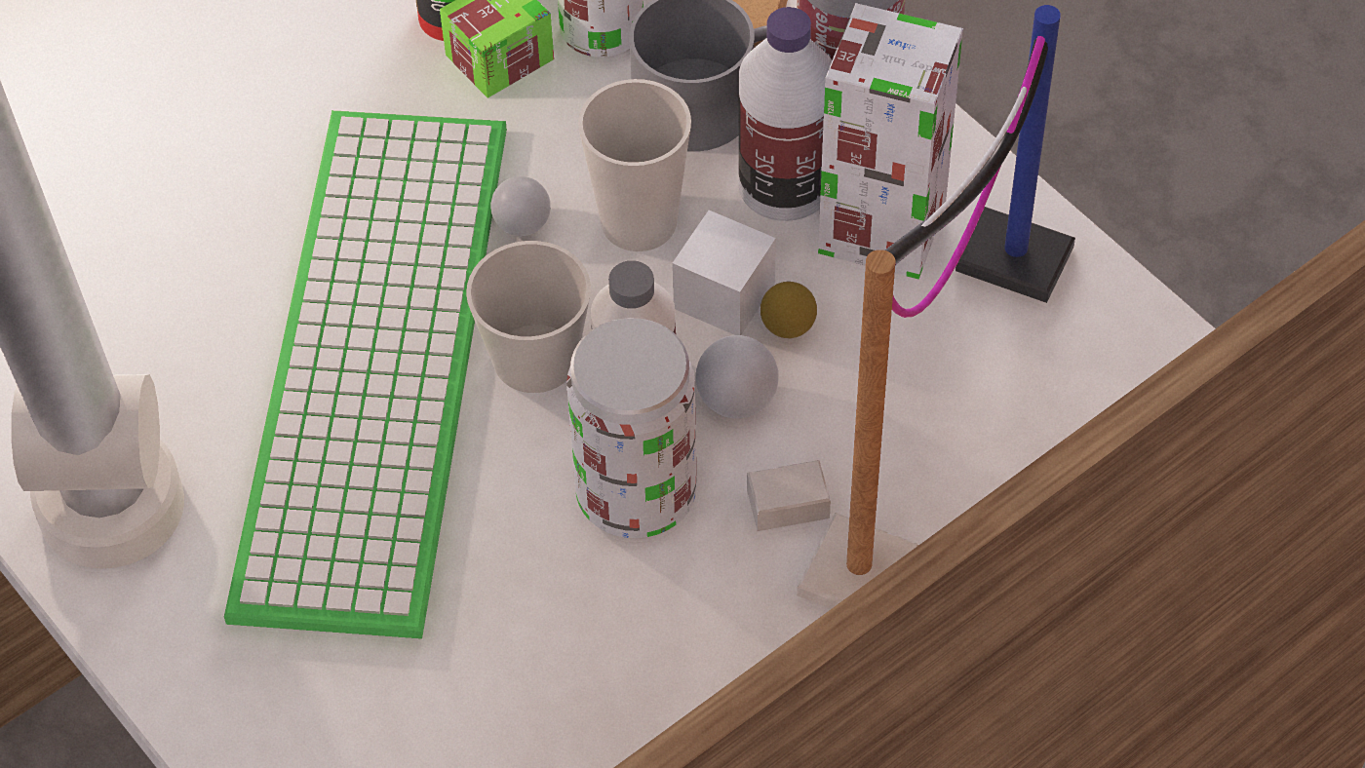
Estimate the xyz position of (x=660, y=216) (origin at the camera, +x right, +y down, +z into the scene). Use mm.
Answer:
(-15, -118, 2009)

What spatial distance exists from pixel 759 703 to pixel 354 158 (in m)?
0.869

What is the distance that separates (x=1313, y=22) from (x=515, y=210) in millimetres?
1671

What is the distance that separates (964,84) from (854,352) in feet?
4.686

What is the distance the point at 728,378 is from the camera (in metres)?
1.914

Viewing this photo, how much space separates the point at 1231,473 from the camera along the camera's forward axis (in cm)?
152.6

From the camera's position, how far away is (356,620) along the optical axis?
185.3 centimetres

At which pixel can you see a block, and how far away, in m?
(788,495), 1.891 m

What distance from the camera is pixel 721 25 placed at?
2.101 meters

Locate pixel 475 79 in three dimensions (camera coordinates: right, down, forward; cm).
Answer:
(-15.5, -22.7, 212.5)

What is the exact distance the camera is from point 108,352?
6.550 feet

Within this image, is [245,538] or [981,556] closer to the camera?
[981,556]

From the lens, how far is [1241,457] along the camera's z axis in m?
1.519

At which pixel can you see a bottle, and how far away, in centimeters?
(782, 119), 196.2 centimeters

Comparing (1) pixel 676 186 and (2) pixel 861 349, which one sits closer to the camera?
(2) pixel 861 349

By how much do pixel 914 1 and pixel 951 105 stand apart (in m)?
1.518

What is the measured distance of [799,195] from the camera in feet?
6.668

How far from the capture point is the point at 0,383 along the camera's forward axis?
6.504 ft
